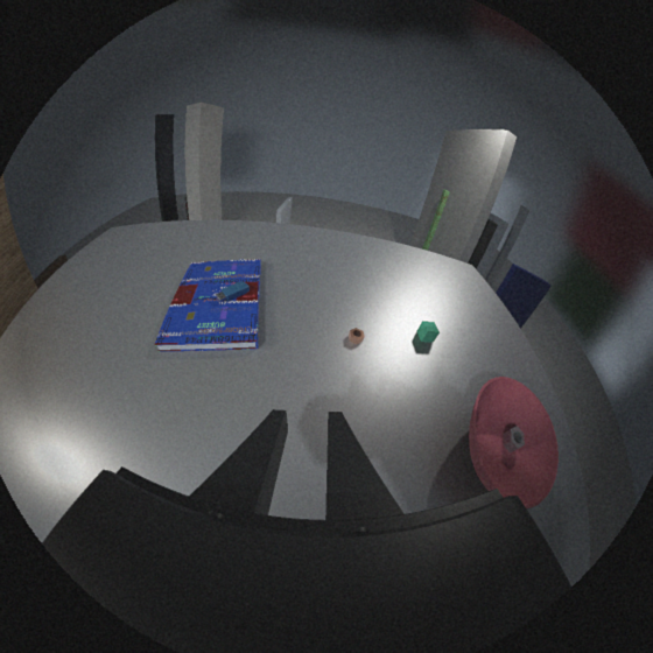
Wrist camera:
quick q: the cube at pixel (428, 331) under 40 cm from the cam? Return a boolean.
true
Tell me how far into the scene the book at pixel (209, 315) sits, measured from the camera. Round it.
23 cm.
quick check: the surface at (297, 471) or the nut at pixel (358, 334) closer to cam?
The surface at (297, 471) sits closer.
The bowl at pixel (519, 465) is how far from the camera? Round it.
15 cm.
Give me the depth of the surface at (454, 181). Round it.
The depth is 114 cm.
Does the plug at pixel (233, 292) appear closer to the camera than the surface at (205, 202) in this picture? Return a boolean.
true
